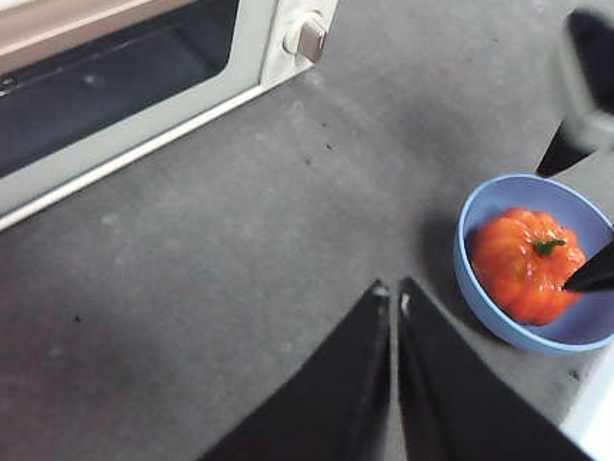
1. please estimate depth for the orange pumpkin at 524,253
45.3 cm
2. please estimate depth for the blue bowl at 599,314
46.5 cm
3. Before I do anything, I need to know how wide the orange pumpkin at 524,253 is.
7.8 cm
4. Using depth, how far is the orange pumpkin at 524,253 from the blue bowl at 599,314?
7.2 cm
